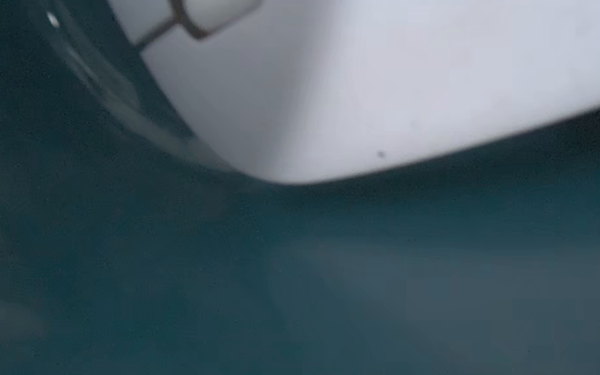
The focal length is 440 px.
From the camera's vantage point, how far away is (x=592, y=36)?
0.05 m

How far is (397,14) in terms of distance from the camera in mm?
58

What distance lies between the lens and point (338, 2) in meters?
0.06

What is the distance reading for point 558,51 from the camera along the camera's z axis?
0.174 ft
